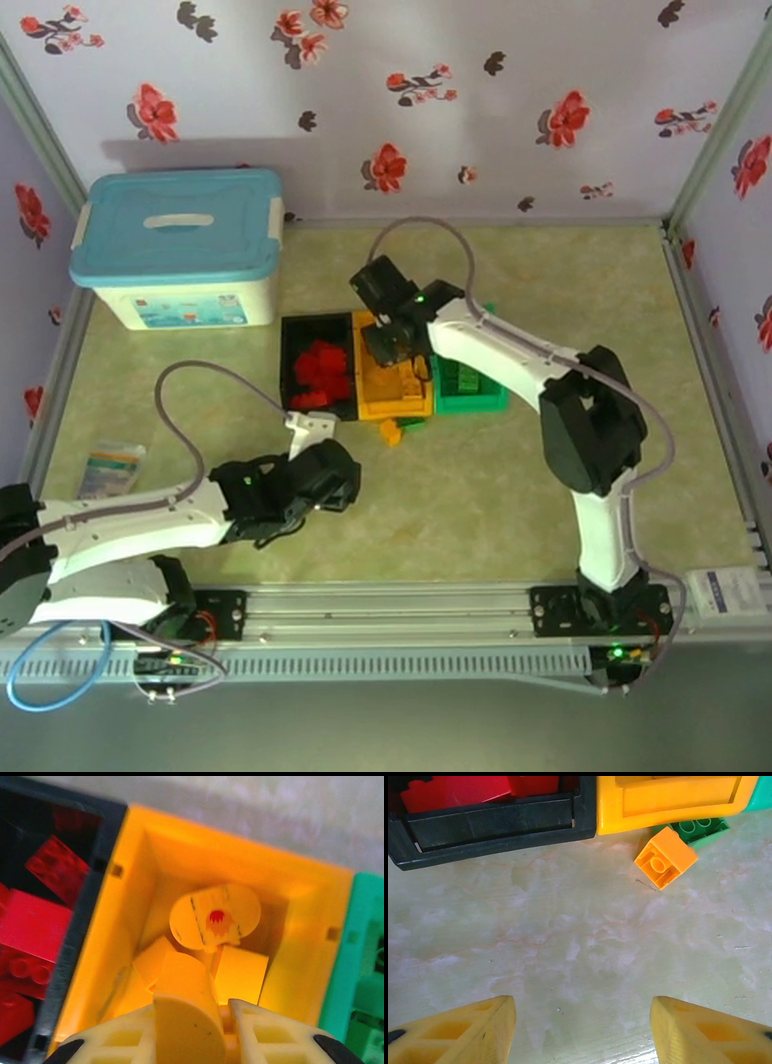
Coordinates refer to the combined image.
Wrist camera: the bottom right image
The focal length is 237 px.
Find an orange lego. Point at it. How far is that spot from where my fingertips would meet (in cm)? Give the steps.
Where the fingertips would meet: at (582, 993), depth ≈ 9.5 cm
Orange lego: at (665, 857), depth ≈ 16.4 cm
Forward = object depth - fingertip depth = 16.4 - 9.5 = 6.9 cm
Right of the fingertips ≈ 5.9 cm
Down from the fingertips ≈ -7.3 cm
Straight-line distance = √(forward² + right² + down²) = √(6.9² + 5.9² + (-7.3)²) = 11.6 cm
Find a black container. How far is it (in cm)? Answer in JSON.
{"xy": [490, 830], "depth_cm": 13.6}
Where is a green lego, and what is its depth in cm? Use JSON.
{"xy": [700, 829], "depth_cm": 18.0}
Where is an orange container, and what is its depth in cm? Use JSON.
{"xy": [676, 803], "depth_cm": 16.0}
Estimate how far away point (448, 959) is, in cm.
15.1
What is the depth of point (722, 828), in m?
0.18
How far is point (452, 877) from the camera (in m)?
0.16
